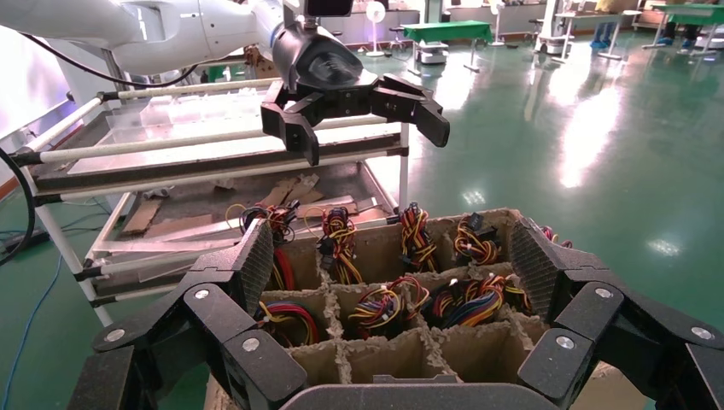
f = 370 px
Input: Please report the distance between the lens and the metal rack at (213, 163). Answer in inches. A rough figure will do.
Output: 42in
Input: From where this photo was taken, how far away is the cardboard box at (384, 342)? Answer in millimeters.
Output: 381mm
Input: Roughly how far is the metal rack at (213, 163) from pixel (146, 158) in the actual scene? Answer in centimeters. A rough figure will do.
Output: 19cm
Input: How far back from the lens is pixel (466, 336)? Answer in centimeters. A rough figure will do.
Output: 39cm
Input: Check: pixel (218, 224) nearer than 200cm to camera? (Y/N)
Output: Y
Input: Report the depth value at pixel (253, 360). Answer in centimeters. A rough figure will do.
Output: 8cm
